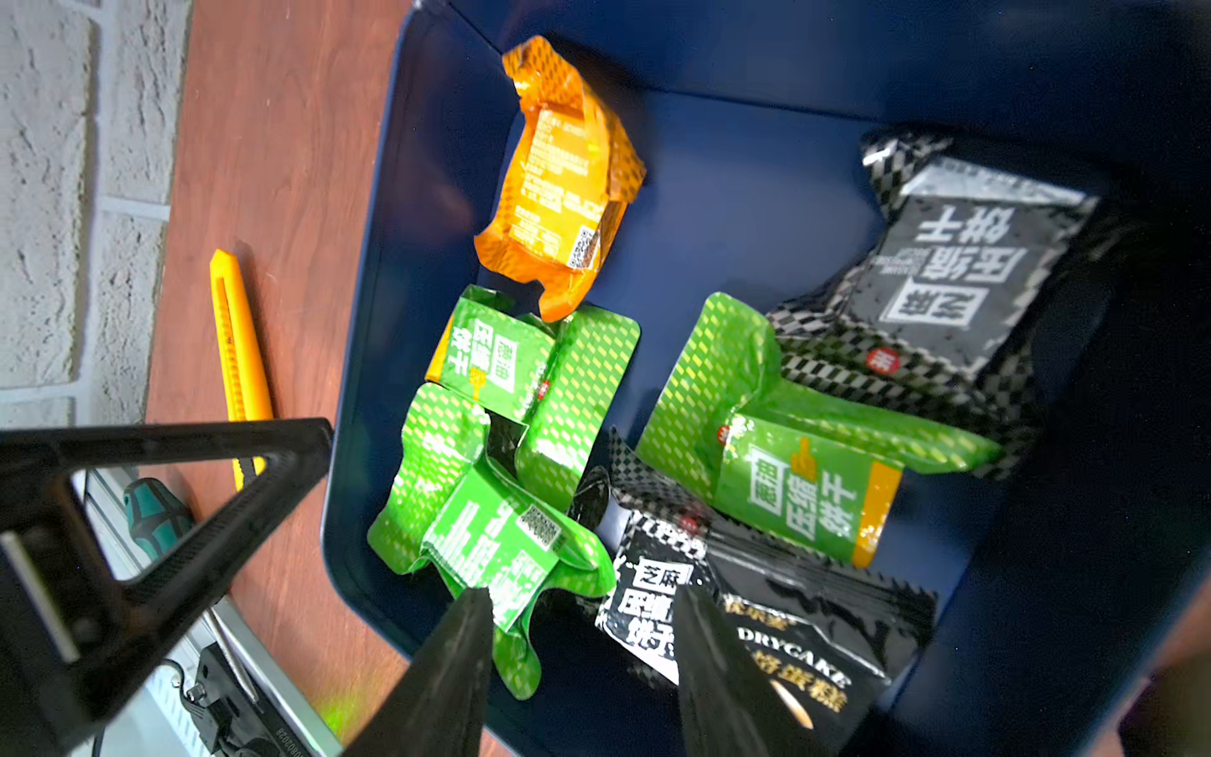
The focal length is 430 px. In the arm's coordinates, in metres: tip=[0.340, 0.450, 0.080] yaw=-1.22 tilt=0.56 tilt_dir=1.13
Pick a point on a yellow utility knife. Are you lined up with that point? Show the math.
Yellow utility knife: at (246, 387)
Going straight down, the gripper lands at: (644, 541)
Error right in the image ≈ -0.265 m
Error up in the image ≈ 0.029 m
Image right, in the arm's axes = (cos(yaw), sin(yaw)) = (cos(-1.22), sin(-1.22)) = (0.344, -0.939)
Image up, in the arm's axes = (-sin(yaw), cos(yaw)) = (0.939, 0.344)
Move = error right × image right + error up × image up = -0.265 × (0.344, -0.939) + 0.029 × (0.939, 0.344) = (-0.064, 0.259) m
Target = tip + move = (0.340, 0.450) + (-0.064, 0.259) = (0.276, 0.709) m
Length of the move = √((-0.064)² + 0.259²) = 0.267 m
Lined up (within 0.02 m)? 0.267 ≥ 0.02, so no
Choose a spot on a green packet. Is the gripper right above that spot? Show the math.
Green packet: at (796, 458)
Going straight down, the gripper lands at: (644, 541)
Error right in the image ≈ 0.041 m
Error up in the image ≈ 0.029 m
Image right, in the arm's axes = (cos(yaw), sin(yaw)) = (cos(-1.22), sin(-1.22)) = (0.344, -0.939)
Image up, in the arm's axes = (-sin(yaw), cos(yaw)) = (0.939, 0.344)
Move = error right × image right + error up × image up = 0.041 × (0.344, -0.939) + 0.029 × (0.939, 0.344) = (0.041, -0.029) m
Target = tip + move = (0.340, 0.450) + (0.041, -0.029) = (0.381, 0.421) m
Length of the move = √(0.041² + (-0.029)²) = 0.050 m
Lined up (within 0.02 m)? 0.050 ≥ 0.02, so no
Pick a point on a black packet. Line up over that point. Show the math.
Black packet: at (834, 626)
Going straight down, the gripper lands at: (644, 541)
Error right in the image ≈ 0.051 m
Error up in the image ≈ -0.008 m
Image right, in the arm's axes = (cos(yaw), sin(yaw)) = (cos(-1.22), sin(-1.22)) = (0.344, -0.939)
Image up, in the arm's axes = (-sin(yaw), cos(yaw)) = (0.939, 0.344)
Move = error right × image right + error up × image up = 0.051 × (0.344, -0.939) + (-0.008) × (0.939, 0.344) = (0.010, -0.051) m
Target = tip + move = (0.340, 0.450) + (0.010, -0.051) = (0.350, 0.399) m
Length of the move = √(0.010² + (-0.051)²) = 0.052 m
Lined up before moving (within 0.02 m)? 0.052 ≥ 0.02, so no
